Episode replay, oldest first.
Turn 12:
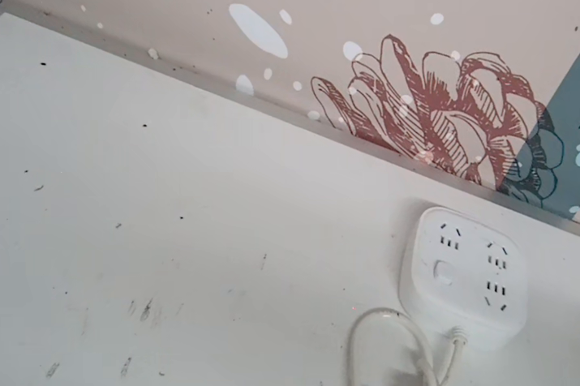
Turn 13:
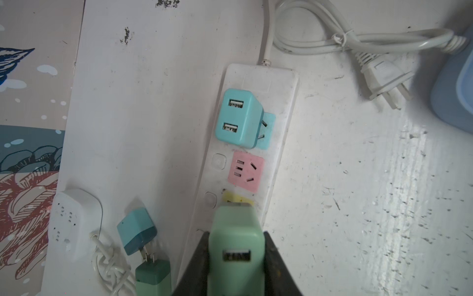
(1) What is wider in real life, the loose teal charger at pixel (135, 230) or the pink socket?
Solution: The loose teal charger.
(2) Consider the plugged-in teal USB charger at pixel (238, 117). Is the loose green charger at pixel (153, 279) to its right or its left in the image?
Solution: Left.
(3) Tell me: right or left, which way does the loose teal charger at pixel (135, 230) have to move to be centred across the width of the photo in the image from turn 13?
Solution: Right.
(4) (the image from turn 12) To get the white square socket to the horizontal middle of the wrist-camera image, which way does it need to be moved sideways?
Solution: Left.
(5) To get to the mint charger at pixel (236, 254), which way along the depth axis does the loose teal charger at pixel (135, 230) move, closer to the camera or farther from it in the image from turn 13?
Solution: Closer.
